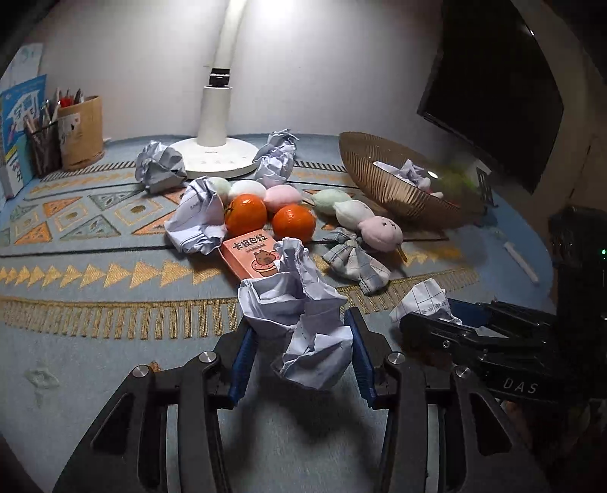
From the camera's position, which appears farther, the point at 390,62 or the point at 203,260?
the point at 390,62

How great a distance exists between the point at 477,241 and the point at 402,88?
14.62 inches

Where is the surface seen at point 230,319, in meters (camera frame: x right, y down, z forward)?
(-0.048, 0.045, 0.152)

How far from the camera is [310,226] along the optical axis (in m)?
0.212

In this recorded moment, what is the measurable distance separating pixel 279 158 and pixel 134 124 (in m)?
0.318

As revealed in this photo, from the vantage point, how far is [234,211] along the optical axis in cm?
19.1

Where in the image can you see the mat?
(95,322)

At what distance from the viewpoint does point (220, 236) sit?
183 mm

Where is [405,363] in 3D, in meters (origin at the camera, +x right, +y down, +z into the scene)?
(0.038, 0.040, 0.071)

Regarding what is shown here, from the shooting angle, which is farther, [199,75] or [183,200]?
[199,75]

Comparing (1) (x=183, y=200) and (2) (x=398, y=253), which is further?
(2) (x=398, y=253)

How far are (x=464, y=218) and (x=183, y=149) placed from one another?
0.412 meters

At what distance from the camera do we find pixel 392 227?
21.7 centimetres

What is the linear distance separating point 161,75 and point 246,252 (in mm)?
386

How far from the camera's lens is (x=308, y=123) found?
0.421 meters

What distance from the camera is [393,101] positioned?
1.371ft

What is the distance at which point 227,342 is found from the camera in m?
0.088

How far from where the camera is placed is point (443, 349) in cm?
11.4

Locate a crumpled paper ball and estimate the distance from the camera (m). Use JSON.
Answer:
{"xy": [300, 315], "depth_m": 0.104}
